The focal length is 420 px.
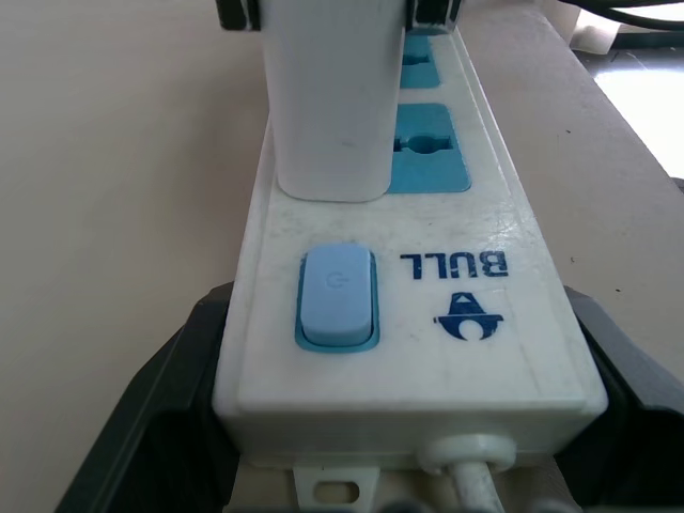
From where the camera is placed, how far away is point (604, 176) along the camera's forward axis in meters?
0.138

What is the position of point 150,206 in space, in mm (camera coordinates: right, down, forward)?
(-59, -16, 129)

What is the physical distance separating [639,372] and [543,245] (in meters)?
0.025

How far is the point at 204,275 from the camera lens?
4.46 inches

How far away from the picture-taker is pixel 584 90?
0.562 feet

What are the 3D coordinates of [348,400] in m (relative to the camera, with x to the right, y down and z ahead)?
(0.001, 0.020, 0.059)

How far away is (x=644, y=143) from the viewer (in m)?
0.148

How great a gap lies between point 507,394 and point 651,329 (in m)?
0.069

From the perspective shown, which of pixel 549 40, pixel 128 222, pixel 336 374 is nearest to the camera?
pixel 336 374

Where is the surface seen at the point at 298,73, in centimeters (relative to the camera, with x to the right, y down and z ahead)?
(-0.7, -3.0, 6.9)

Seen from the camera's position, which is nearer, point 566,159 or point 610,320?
point 610,320

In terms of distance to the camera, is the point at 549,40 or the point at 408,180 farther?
the point at 549,40

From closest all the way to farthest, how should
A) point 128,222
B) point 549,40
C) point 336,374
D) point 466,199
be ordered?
point 336,374 → point 466,199 → point 128,222 → point 549,40

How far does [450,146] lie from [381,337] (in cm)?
5.1

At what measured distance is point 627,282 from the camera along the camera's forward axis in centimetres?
11.2

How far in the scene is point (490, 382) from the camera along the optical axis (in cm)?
6.0

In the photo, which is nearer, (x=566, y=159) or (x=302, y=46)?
(x=302, y=46)

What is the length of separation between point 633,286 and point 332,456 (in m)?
0.092

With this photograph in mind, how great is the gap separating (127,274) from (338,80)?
0.080 m

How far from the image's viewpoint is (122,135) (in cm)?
15.3

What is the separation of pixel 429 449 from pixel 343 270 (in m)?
0.031

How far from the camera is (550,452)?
0.229 ft

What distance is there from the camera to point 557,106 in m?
0.164
